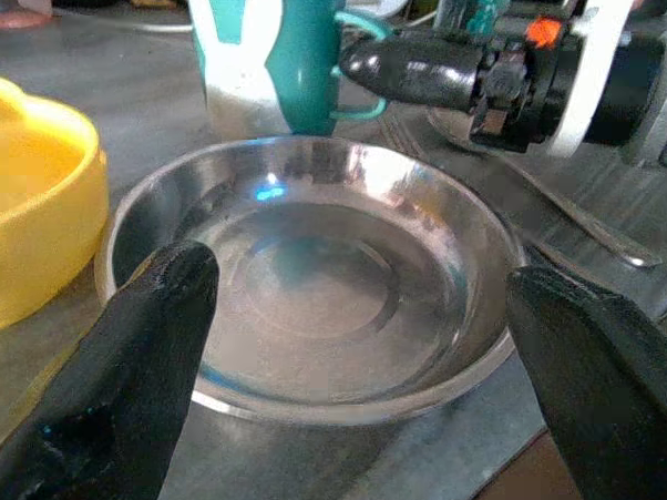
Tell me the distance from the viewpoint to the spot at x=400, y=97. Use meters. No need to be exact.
0.21
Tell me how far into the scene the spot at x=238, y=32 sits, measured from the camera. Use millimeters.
212
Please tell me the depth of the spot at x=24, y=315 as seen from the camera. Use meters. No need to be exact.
0.16
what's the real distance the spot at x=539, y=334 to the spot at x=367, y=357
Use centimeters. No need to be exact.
9
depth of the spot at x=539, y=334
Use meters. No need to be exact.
0.09
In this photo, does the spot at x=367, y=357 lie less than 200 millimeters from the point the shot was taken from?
Yes.
